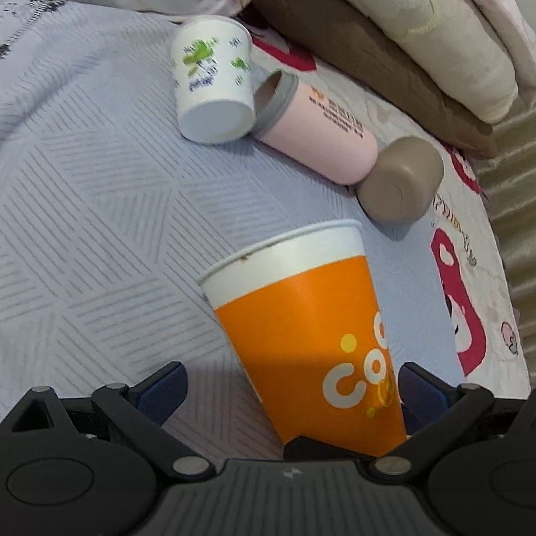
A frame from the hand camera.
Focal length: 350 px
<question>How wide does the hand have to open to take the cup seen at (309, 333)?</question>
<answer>Roughly 7 cm.</answer>
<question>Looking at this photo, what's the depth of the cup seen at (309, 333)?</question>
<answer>13 cm.</answer>
